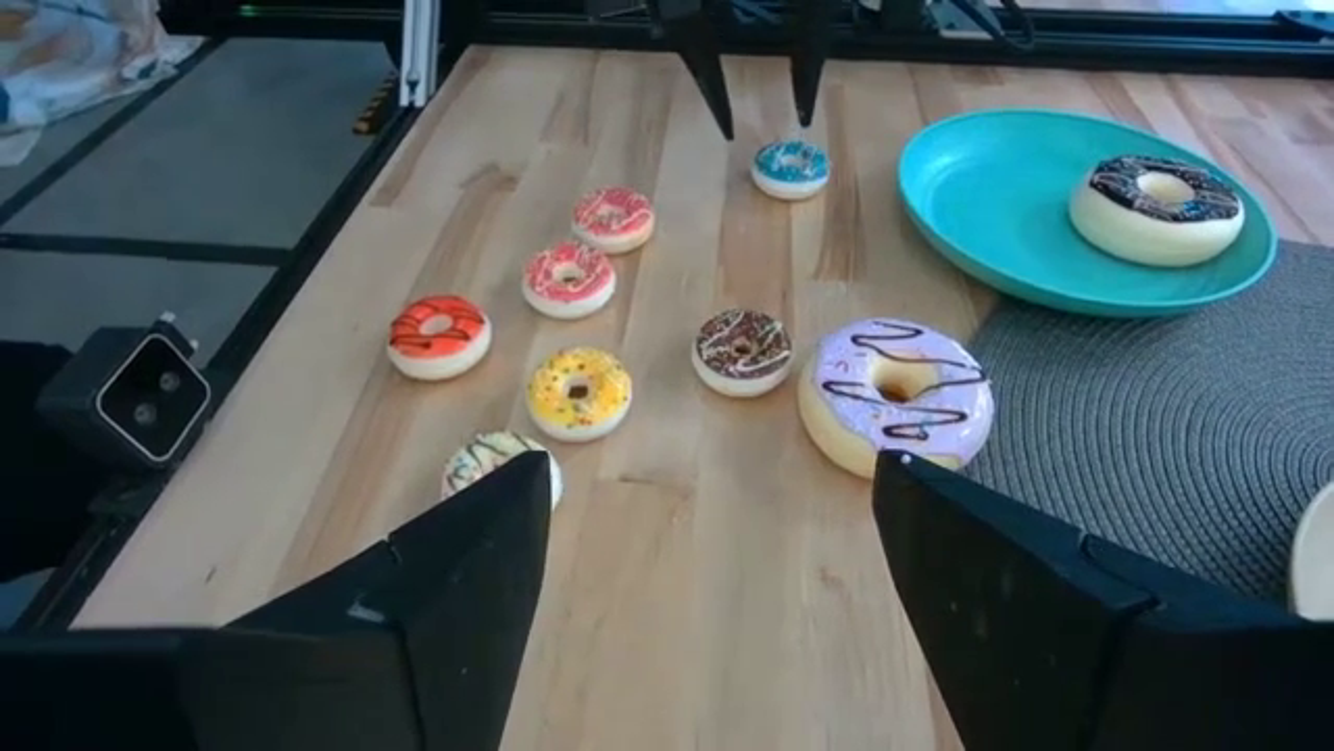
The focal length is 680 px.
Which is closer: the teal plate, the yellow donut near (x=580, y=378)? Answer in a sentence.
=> The nearer one is the yellow donut.
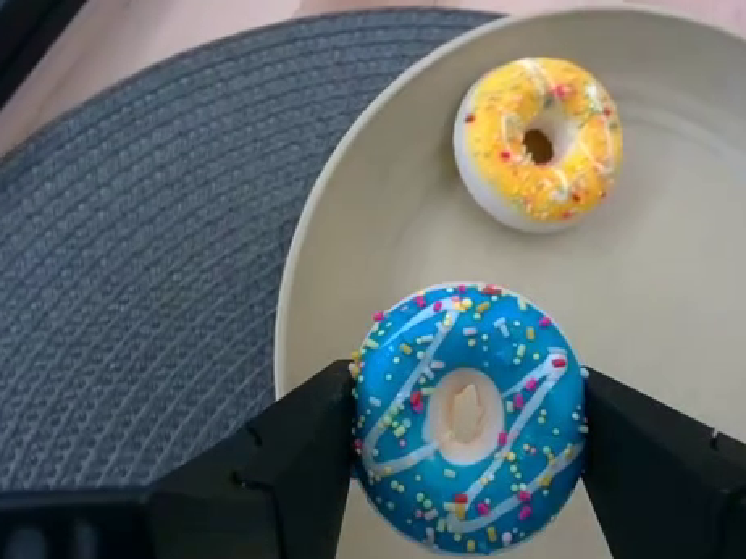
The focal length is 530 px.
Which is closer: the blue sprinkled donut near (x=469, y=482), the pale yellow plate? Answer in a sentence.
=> The nearer one is the blue sprinkled donut.
